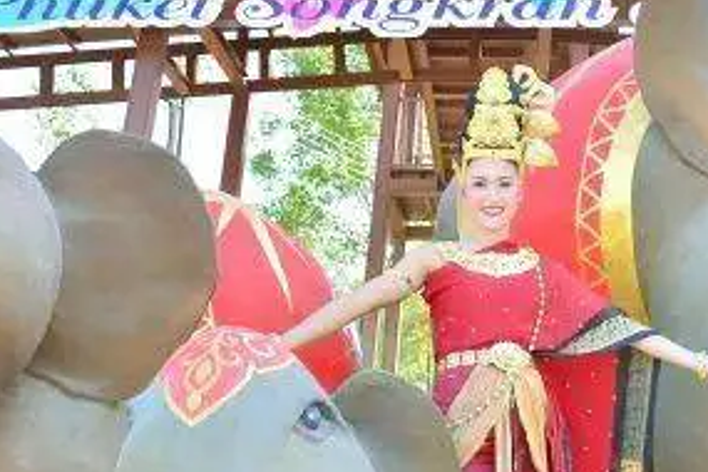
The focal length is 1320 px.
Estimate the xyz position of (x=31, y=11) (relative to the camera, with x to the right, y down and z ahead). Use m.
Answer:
(-1.52, -1.06, 6.33)

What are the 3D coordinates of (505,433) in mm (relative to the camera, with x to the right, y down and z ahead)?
(255, 332, 2229)

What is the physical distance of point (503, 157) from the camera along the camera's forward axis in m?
2.30

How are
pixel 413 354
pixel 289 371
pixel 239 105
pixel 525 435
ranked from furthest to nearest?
pixel 413 354
pixel 239 105
pixel 525 435
pixel 289 371

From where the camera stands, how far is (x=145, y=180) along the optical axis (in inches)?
93.9

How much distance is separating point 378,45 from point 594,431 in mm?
5657

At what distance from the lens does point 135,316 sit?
2.37 m

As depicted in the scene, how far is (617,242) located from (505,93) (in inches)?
17.4

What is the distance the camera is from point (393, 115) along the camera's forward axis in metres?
8.96

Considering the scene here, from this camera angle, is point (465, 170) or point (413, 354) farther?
point (413, 354)

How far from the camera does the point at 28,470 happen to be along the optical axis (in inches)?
88.7

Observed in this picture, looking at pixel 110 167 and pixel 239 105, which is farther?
pixel 239 105

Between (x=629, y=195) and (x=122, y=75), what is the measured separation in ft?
19.1

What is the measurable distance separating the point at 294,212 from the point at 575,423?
1209cm

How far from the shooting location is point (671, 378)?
2403 mm

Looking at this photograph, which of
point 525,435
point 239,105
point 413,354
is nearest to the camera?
point 525,435

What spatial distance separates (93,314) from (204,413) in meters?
0.80

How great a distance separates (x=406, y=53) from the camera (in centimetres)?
742

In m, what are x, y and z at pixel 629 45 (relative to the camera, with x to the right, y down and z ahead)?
(0.60, -0.41, 2.83)

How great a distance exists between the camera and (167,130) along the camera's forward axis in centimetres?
1048

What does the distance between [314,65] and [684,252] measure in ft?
38.2

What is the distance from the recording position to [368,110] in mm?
14937

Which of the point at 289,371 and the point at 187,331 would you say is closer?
the point at 289,371
